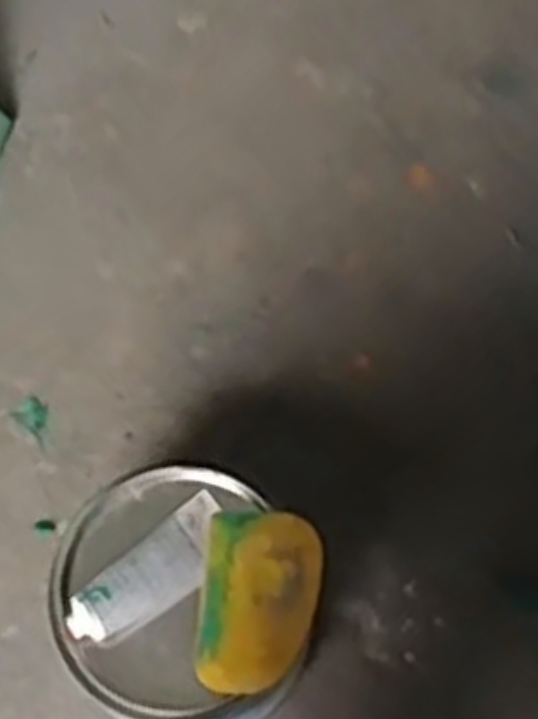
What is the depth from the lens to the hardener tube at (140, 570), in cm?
73.1
